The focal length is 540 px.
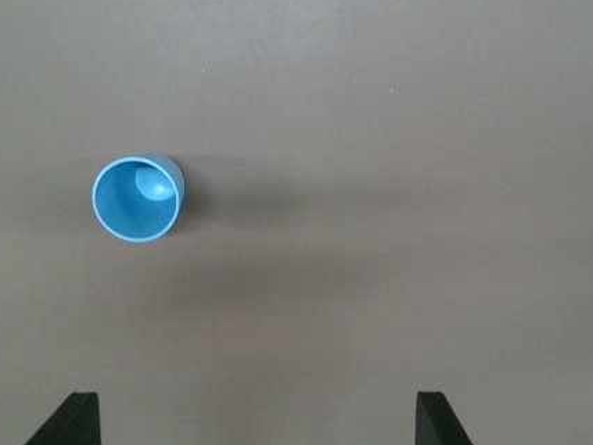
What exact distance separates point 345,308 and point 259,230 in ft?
0.456

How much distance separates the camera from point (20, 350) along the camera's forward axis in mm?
631

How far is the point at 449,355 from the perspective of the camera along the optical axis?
2.178ft

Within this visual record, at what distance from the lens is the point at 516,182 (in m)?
0.605

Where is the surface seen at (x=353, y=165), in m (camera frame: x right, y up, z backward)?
(0.063, 0.063, -0.590)

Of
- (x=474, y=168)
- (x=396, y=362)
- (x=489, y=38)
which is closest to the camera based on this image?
(x=489, y=38)

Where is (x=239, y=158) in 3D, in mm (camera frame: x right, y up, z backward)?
(-62, 70, -581)

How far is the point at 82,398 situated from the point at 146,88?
0.459m

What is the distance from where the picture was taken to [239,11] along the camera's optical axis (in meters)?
0.535

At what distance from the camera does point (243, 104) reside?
563 mm

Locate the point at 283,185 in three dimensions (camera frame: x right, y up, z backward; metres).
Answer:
(-0.015, 0.042, -0.592)

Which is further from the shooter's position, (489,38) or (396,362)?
(396,362)

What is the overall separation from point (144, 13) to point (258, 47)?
11.9cm

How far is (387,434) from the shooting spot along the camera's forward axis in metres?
0.694

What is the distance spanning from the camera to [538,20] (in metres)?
0.554

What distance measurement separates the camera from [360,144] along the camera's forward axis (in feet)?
1.913

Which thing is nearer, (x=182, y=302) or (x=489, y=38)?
(x=489, y=38)

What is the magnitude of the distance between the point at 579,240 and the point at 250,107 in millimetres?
414

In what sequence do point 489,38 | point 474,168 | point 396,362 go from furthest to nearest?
point 396,362, point 474,168, point 489,38

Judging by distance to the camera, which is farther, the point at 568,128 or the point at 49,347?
the point at 49,347

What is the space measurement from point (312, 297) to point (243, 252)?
9.7 cm

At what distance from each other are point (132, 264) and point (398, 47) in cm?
37.6

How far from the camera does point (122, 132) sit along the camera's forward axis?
0.565 meters
